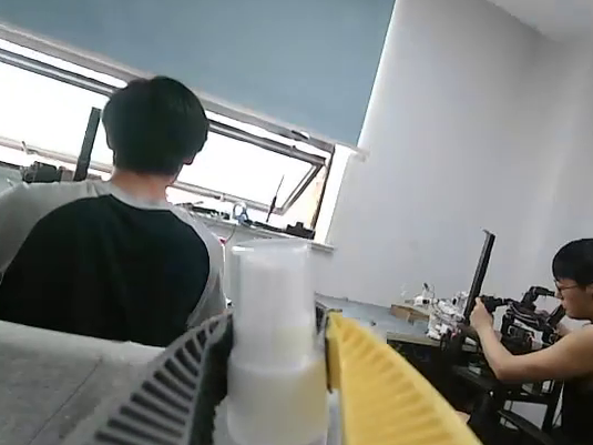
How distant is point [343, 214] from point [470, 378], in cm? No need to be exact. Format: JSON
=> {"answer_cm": 109}
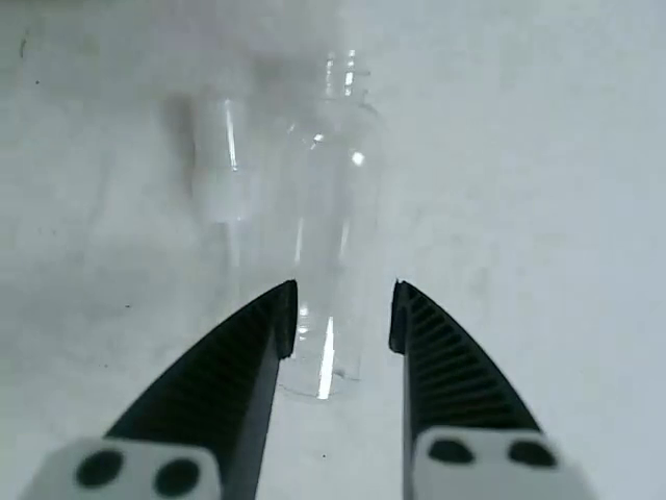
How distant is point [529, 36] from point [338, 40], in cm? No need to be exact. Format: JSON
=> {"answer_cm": 8}
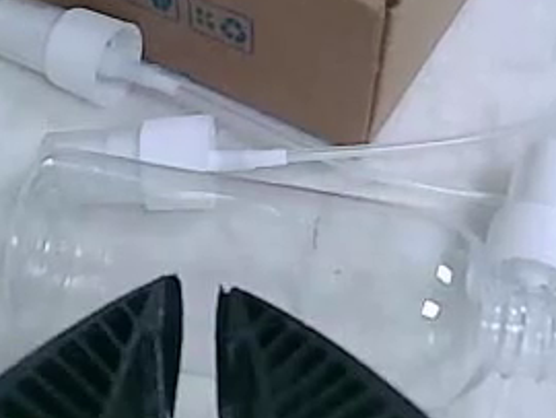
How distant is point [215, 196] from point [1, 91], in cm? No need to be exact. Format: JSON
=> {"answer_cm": 7}
